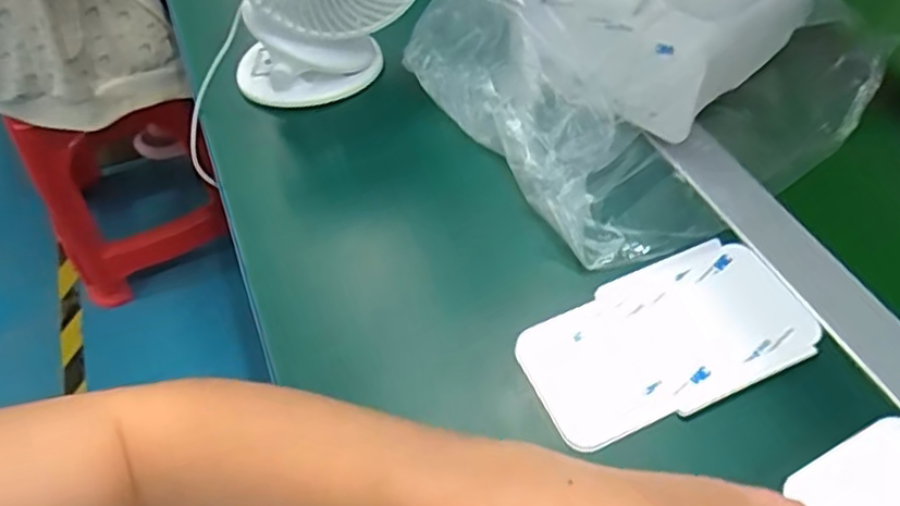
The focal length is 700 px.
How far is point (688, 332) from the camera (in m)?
0.392
